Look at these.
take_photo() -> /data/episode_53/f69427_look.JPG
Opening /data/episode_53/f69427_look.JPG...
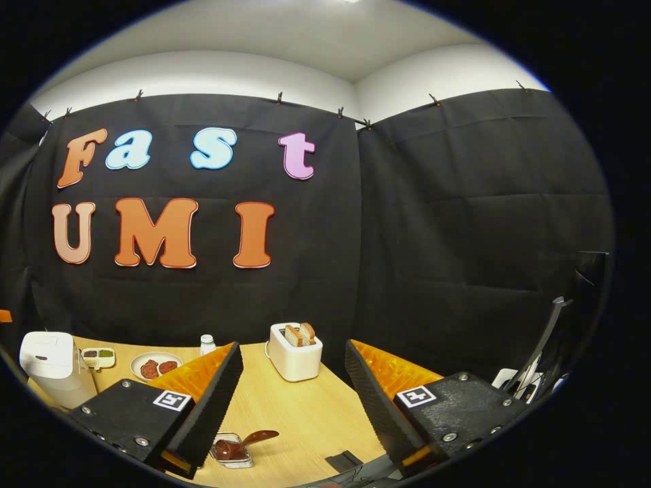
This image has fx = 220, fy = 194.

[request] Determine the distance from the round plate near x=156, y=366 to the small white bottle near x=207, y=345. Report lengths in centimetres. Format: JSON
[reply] {"estimate_cm": 27.2}
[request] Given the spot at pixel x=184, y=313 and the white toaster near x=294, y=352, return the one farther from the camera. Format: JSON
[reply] {"estimate": "spot at pixel x=184, y=313"}
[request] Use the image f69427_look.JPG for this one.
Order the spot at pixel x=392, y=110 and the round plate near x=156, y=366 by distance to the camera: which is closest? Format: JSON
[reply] {"estimate": "round plate near x=156, y=366"}
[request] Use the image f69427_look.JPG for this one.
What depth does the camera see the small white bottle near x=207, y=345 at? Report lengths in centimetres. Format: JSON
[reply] {"estimate_cm": 48.6}
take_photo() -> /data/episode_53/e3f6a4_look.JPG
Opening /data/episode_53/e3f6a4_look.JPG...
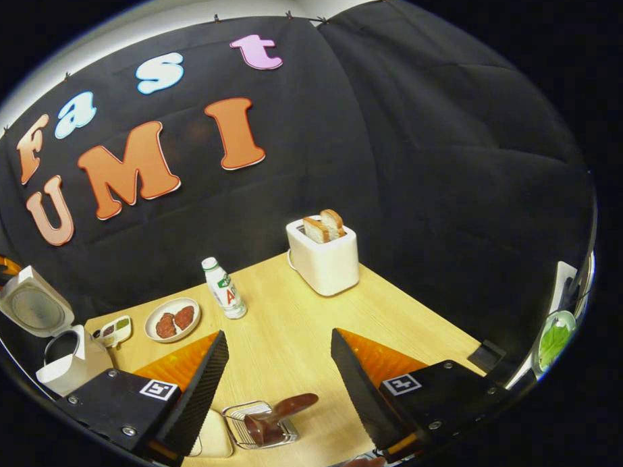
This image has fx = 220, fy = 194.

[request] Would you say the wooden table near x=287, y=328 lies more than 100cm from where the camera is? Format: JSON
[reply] {"estimate": false}
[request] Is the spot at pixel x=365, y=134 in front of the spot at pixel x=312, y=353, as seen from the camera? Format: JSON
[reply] {"estimate": false}
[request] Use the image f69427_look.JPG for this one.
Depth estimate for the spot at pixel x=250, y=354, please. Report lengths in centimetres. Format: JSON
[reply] {"estimate_cm": 69.4}
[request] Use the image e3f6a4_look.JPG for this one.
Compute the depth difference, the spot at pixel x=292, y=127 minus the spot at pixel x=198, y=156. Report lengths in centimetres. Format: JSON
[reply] {"estimate_cm": 10.3}
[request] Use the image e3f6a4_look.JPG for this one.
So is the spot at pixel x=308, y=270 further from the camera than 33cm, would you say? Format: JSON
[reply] {"estimate": true}
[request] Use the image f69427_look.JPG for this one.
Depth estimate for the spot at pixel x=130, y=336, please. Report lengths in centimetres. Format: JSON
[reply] {"estimate_cm": 57.8}
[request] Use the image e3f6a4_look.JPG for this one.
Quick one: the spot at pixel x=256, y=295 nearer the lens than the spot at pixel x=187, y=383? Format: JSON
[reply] {"estimate": false}
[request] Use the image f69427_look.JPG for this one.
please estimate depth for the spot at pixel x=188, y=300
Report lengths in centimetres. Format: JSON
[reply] {"estimate_cm": 73.1}
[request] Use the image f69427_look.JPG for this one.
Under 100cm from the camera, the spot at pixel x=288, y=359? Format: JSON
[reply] {"estimate": true}
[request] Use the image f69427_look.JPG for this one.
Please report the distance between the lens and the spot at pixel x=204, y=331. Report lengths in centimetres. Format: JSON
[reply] {"estimate_cm": 76.4}
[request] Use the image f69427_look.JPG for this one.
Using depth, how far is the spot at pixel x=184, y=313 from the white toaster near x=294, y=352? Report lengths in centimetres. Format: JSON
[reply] {"estimate_cm": 53.5}
